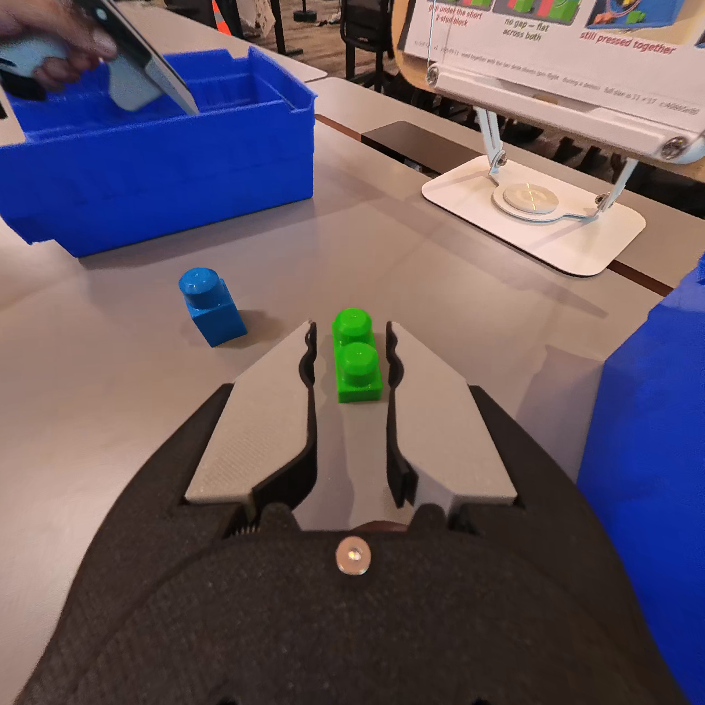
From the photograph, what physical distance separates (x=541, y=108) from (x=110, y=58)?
36.4 centimetres

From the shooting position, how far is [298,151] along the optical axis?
0.32 m

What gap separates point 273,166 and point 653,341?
0.36m

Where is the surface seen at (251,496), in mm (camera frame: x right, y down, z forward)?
(-21, 30, 62)

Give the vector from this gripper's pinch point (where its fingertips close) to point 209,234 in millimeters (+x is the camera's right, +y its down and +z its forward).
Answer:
(-159, -116, 175)

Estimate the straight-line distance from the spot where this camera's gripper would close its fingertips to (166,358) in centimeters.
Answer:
17.1

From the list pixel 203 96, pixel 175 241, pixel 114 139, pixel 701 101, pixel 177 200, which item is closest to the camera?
pixel 701 101

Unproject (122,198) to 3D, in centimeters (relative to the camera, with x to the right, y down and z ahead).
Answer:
(-21.4, -14.4, 27.6)

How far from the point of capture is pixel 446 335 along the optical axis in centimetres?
25.2

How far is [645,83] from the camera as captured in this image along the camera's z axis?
0.617ft

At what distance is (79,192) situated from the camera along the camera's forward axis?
0.841 ft

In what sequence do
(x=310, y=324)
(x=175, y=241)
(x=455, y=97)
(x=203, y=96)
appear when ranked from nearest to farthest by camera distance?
(x=310, y=324), (x=455, y=97), (x=175, y=241), (x=203, y=96)

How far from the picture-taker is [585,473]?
7.04 inches

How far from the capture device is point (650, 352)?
0.565 ft

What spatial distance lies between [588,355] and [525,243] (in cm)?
14.2

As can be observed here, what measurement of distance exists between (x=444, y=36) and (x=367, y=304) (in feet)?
0.77

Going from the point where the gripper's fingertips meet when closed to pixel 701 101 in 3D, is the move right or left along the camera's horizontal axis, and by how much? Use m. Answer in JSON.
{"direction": "right", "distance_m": 0.208}

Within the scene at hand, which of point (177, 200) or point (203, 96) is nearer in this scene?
point (177, 200)

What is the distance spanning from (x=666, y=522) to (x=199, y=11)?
2.52 m

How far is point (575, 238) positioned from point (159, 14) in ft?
4.96

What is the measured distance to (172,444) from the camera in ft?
0.24

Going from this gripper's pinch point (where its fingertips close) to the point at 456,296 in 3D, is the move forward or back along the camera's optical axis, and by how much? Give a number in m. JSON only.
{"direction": "forward", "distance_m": 0.126}

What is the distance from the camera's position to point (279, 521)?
2.26 inches

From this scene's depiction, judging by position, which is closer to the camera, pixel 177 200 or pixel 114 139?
pixel 114 139

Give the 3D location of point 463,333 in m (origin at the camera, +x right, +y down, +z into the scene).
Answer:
(0.095, -0.016, 0.253)

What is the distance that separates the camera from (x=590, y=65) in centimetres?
20.1
